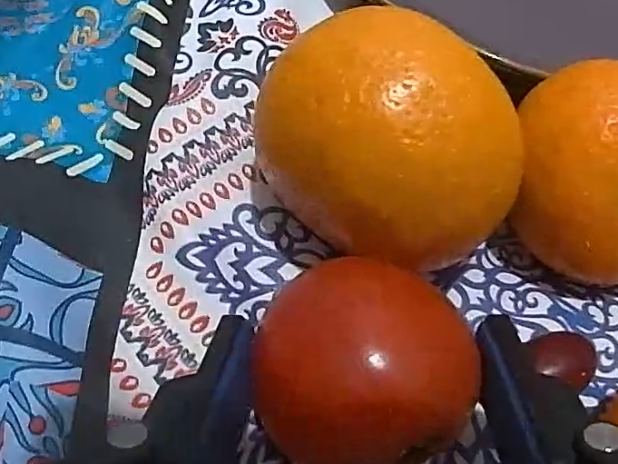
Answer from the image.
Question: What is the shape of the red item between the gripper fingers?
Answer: Round, roughly spherical

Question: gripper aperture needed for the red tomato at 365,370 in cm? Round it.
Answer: Width-wise, the red tomato at 365,370 comes in at 4 centimeters.

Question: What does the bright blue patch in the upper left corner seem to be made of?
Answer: It appears to be made of fabric.

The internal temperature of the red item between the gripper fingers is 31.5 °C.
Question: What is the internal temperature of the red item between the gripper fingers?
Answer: Its internal temperature is 31.5 °C.

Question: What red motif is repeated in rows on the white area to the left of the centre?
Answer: Small teardrop shapes

